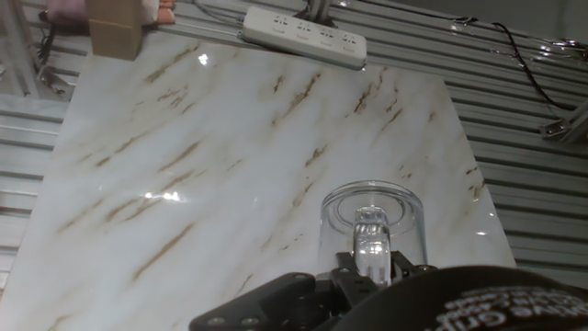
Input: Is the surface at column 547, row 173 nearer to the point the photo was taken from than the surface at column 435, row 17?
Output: Yes.
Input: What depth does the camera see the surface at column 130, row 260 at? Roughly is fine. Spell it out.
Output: Eighteen inches.
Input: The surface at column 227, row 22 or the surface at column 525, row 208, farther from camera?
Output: The surface at column 227, row 22.
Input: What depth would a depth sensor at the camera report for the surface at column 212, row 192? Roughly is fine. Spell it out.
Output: Twenty-one inches.
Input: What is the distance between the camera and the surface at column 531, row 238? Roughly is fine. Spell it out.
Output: Twenty-four inches.
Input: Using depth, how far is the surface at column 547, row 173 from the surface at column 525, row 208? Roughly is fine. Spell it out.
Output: Four inches.
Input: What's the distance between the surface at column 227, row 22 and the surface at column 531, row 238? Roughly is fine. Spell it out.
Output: Twenty-four inches.
